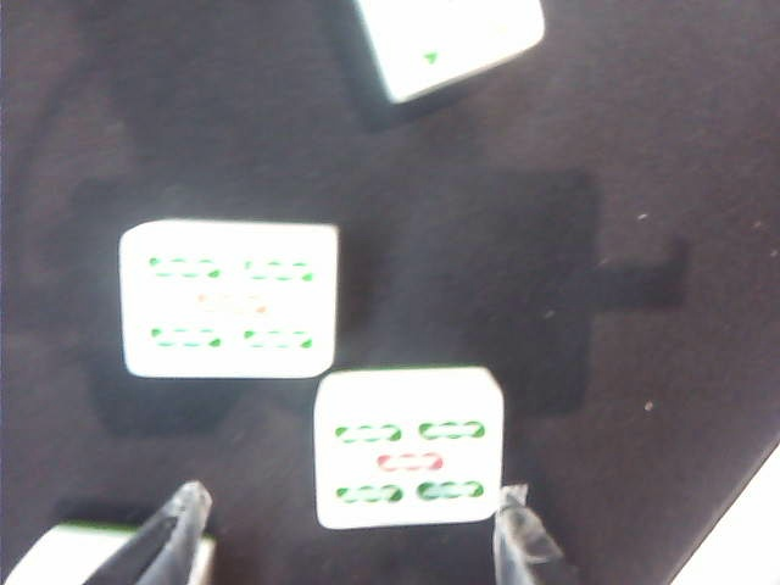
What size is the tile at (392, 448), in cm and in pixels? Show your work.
True size ≈ 4.6 cm
Edge pixels: (313, 451), (502, 444)
Size in the image = √((502 - 313)² + (451 - 444)²) = 189 px
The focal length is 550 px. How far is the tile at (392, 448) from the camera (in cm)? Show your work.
Distance from the camera = focal length · true size / size in the image = 550 · 4.6 / 189 = 13.4 cm
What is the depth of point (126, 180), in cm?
13.6
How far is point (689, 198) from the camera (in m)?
0.147
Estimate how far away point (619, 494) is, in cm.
16.5
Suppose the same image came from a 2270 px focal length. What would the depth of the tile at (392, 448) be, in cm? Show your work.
Distance from the camera = focal length · true size / size in the image = 2270 · 4.6 / 189 = 55.2 cm
